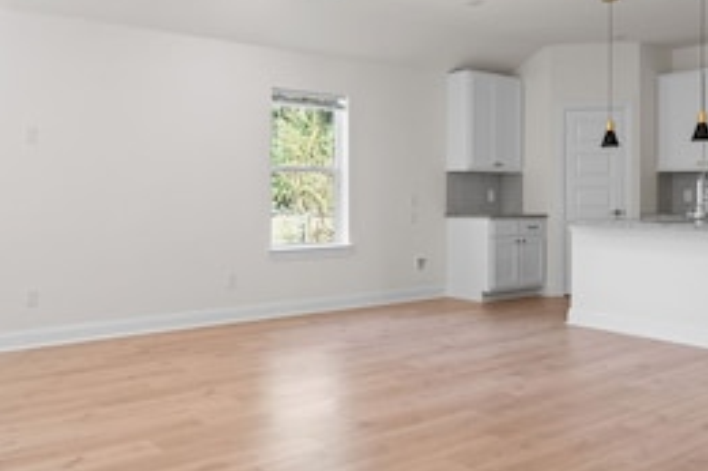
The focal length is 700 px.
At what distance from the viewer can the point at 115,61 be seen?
592cm

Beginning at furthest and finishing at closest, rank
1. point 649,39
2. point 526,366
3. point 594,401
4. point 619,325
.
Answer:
point 649,39 → point 619,325 → point 526,366 → point 594,401

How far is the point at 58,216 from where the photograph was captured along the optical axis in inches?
225

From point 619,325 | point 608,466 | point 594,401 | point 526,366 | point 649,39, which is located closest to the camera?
point 608,466

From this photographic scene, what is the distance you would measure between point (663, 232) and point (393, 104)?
323 cm

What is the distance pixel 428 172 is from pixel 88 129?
386cm

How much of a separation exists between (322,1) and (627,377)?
3836 millimetres

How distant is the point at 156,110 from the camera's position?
20.2ft

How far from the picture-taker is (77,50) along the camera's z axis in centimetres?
572

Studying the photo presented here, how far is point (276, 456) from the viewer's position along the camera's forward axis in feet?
10.8

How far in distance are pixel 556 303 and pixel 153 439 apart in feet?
17.2

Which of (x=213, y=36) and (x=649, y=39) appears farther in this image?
(x=649, y=39)

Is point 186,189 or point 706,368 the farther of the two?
point 186,189

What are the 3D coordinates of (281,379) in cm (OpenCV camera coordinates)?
(-47, 91, 462)

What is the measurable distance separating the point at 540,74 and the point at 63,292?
18.5 ft

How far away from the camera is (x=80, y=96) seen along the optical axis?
5768 millimetres

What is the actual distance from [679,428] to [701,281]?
2.19 meters

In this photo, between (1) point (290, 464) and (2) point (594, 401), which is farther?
(2) point (594, 401)

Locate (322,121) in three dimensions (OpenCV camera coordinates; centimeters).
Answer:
(-33, -124, 739)

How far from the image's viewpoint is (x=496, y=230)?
7765 mm

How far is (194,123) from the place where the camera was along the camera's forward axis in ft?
21.0

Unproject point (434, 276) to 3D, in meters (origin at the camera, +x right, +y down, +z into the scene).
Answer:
(0.93, 0.44, 8.24)

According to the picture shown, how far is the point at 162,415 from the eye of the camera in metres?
3.92
